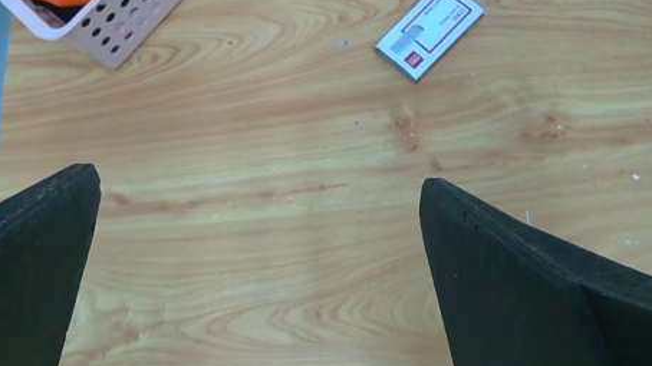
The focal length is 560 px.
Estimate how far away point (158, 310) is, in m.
0.382
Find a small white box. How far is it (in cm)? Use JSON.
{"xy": [445, 13], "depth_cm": 38.8}
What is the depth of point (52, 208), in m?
0.118
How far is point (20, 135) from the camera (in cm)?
45.7
